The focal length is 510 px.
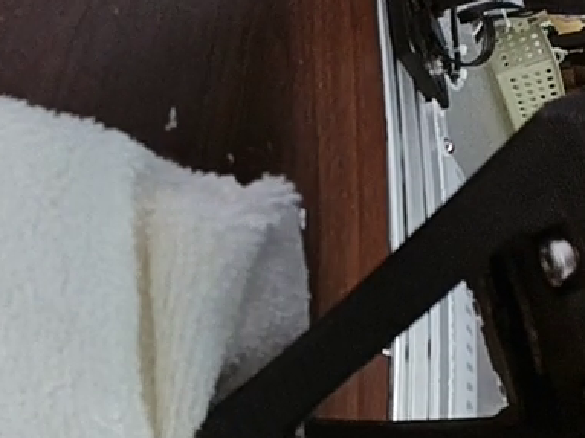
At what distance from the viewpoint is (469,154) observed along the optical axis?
0.370 metres

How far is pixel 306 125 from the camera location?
0.528ft

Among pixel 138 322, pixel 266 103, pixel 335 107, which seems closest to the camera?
pixel 138 322

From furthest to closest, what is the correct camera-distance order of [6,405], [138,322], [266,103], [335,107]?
[335,107] > [266,103] > [138,322] > [6,405]

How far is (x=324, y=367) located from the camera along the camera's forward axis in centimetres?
7.4

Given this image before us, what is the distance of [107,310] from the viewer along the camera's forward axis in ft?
0.247

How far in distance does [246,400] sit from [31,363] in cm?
3.4

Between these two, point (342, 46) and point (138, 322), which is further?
point (342, 46)

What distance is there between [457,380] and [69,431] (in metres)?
0.222

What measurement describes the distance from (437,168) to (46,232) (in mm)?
244

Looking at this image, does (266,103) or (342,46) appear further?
(342,46)

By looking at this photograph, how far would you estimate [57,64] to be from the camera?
0.084 metres

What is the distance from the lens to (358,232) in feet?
0.585

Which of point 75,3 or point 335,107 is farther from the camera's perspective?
point 335,107

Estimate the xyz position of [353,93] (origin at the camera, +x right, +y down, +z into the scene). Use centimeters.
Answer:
(2.5, -5.0, 20.1)

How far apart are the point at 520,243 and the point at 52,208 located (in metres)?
0.068

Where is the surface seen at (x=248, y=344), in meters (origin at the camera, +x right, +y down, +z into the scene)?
(-0.007, 0.021, 0.084)

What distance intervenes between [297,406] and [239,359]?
0.044 feet

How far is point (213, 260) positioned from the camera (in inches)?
3.25

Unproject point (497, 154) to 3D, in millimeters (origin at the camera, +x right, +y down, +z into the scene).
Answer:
(27, -9, 64)

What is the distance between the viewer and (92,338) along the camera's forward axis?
0.072 metres

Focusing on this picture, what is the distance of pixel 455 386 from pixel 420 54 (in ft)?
0.591

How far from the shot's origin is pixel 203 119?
0.117m
